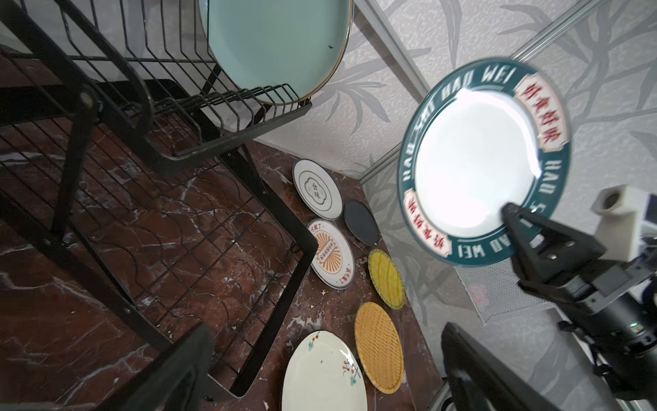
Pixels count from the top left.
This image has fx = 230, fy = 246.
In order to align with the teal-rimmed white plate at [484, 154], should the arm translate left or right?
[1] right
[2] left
[1] right

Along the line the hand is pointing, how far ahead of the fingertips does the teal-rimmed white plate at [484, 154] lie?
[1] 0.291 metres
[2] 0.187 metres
[2] 0.187 metres

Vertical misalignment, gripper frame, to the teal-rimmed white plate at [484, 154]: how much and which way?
Up 0.019 metres.

